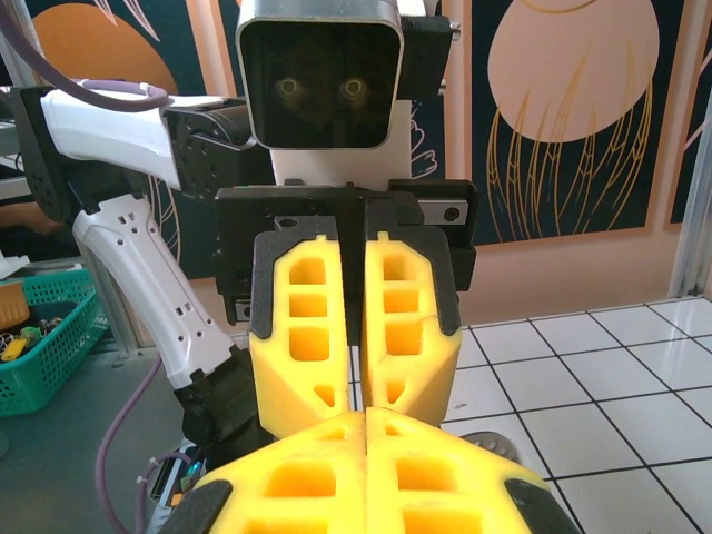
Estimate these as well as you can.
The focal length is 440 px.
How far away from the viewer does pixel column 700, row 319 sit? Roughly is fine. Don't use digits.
Sixty-eight centimetres.
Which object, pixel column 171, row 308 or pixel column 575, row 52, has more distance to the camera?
Pixel column 575, row 52.
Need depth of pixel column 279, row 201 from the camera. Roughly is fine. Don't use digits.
Fifteen centimetres.
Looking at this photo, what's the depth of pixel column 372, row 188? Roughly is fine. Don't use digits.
Seventeen centimetres.
